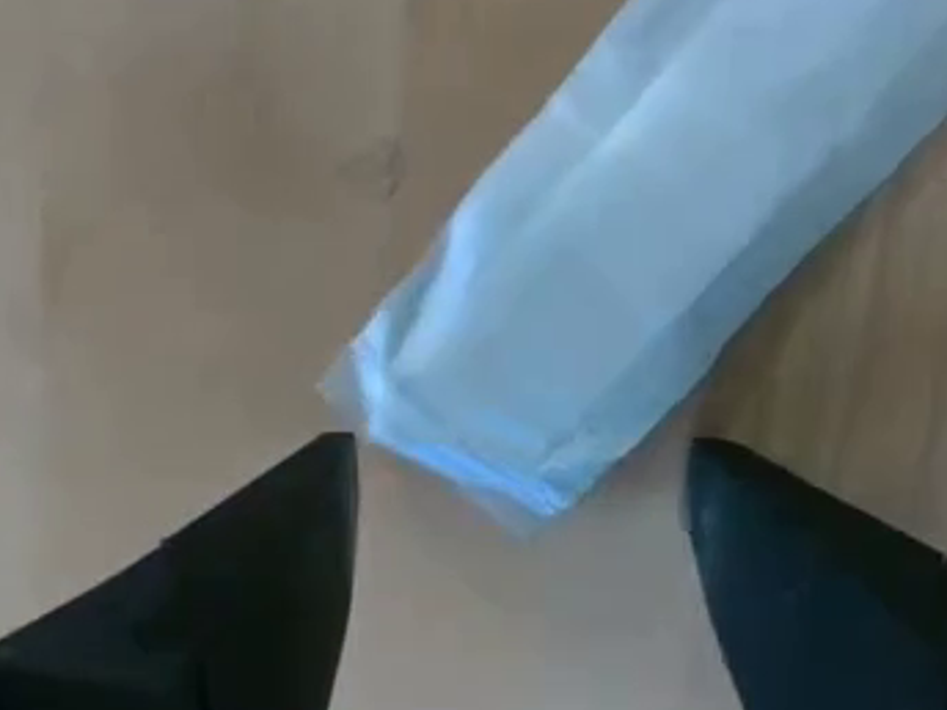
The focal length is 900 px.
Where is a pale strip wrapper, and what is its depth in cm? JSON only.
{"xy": [681, 199], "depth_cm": 9.9}
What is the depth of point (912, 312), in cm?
9.9
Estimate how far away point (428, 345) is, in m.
0.108
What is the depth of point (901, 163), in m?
0.096
